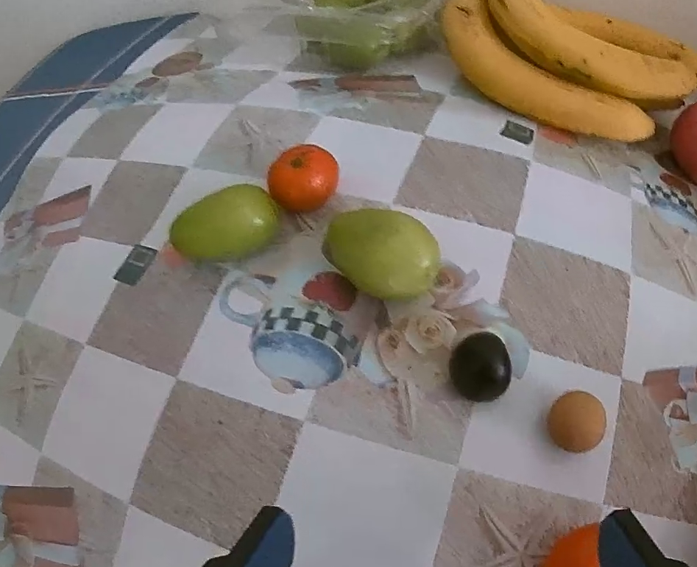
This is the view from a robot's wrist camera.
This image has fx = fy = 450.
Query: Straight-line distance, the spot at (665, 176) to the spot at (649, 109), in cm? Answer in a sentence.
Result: The direct distance between the spot at (665, 176) and the spot at (649, 109) works out to 5.9 centimeters.
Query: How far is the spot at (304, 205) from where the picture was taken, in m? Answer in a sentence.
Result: From the viewpoint of this photo, the spot at (304, 205) is 0.235 meters away.
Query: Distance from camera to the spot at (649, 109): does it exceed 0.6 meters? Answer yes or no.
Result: no
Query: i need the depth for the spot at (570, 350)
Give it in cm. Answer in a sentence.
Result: In camera coordinates, the spot at (570, 350) has a depth of 19.2 centimeters.
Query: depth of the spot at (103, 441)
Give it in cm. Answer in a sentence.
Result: The spot at (103, 441) appears at a camera distance of 18.8 centimeters.
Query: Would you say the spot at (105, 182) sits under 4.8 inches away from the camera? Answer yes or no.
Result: no
